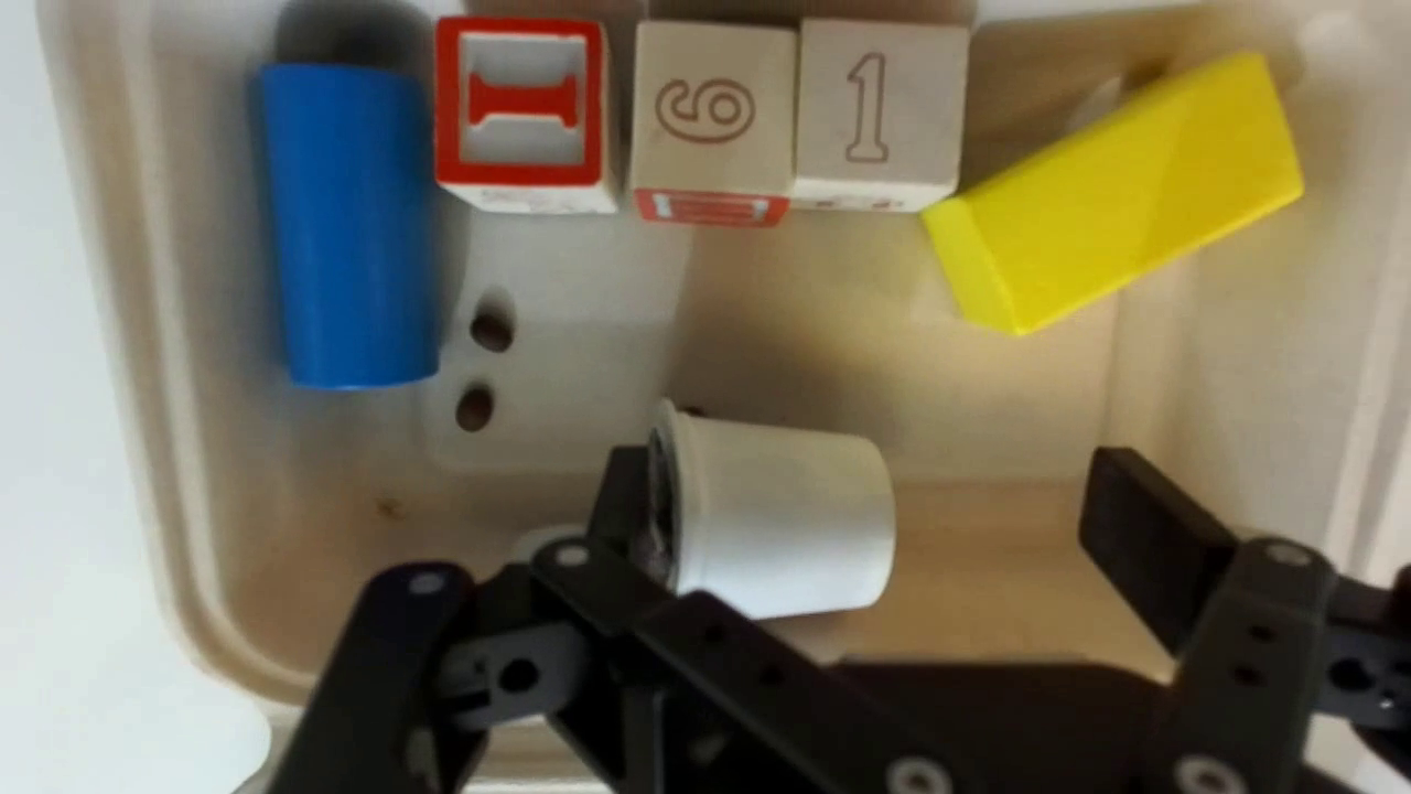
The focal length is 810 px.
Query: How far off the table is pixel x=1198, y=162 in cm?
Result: Roughly 2.8 cm
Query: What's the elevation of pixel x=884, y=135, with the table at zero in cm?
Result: Roughly 3.0 cm
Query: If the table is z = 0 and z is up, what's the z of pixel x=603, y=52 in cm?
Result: Roughly 2.8 cm
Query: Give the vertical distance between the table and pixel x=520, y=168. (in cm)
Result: Roughly 3.1 cm
